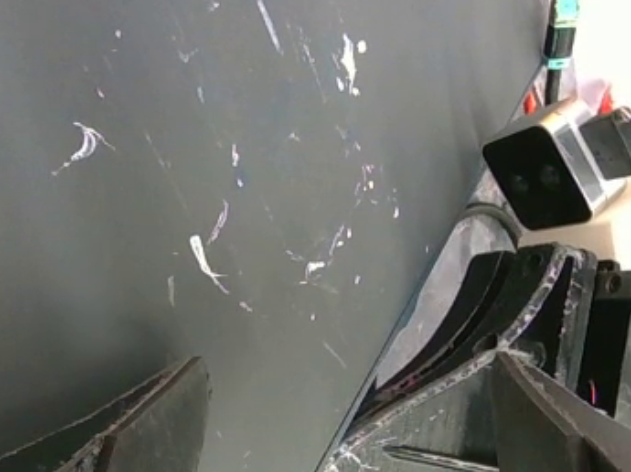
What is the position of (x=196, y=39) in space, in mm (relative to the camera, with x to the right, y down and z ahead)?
(-25, -42, 157)

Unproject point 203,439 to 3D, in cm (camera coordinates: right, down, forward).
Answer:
(-2.3, 4.3, 14.8)

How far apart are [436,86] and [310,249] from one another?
95mm

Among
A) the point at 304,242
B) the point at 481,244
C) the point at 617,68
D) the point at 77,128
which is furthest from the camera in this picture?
the point at 617,68

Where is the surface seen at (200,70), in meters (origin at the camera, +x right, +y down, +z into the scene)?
(-0.025, -0.035, 0.158)

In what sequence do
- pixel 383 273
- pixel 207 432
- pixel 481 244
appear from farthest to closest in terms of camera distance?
pixel 481 244 → pixel 383 273 → pixel 207 432

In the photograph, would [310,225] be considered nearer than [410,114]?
Yes

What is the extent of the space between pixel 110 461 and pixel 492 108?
243 millimetres

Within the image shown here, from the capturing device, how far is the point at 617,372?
0.717 ft

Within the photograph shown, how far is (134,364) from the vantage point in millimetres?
139

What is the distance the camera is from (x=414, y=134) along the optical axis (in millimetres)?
240

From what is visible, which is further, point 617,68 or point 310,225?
point 617,68

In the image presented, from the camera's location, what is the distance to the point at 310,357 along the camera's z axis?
189 millimetres

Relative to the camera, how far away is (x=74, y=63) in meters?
0.131

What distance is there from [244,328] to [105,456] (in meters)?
0.074

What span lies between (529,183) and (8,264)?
20.6 cm

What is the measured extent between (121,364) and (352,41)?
11.8cm

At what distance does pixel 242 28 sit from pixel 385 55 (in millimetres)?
68

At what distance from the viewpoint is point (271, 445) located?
174 mm

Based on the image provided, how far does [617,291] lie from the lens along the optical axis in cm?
22.4

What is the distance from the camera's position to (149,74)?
146 mm

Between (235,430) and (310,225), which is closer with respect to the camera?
(235,430)

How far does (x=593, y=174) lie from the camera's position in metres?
0.254
